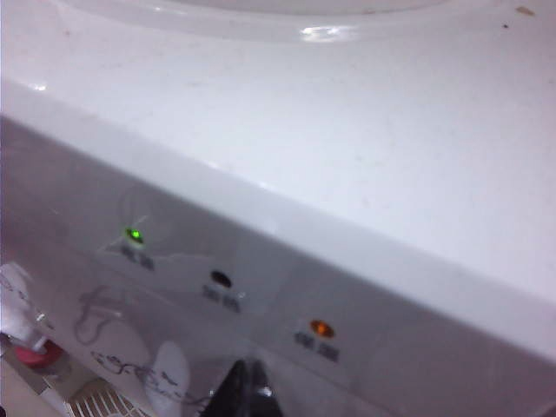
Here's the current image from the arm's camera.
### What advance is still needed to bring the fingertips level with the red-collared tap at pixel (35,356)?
3.5 inches.

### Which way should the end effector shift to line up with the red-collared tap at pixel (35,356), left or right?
Left.

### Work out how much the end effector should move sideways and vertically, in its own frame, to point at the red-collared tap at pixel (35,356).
5.5 inches to the left and 4.6 inches down.

